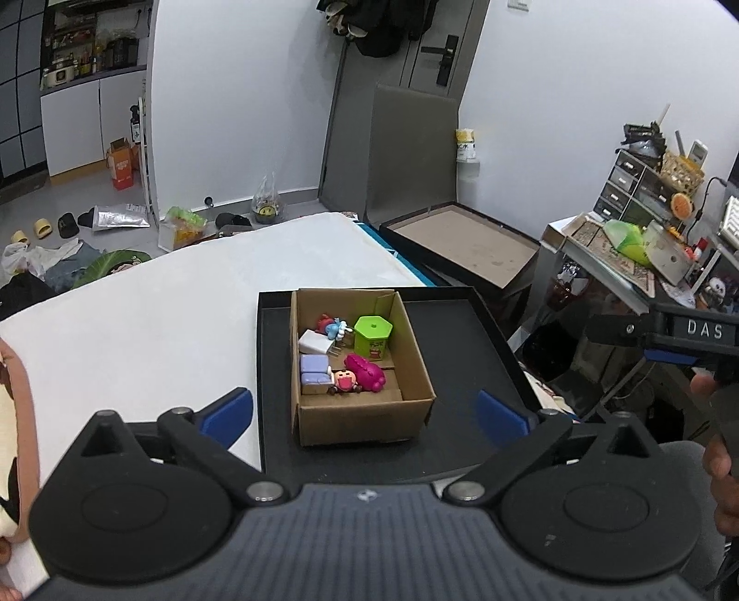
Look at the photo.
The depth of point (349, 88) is 1425 mm.
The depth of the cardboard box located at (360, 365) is 467 mm.
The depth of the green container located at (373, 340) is 486 mm.
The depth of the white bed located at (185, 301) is 552 mm.
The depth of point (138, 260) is 1245 mm.
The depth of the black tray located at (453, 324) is 623 mm.
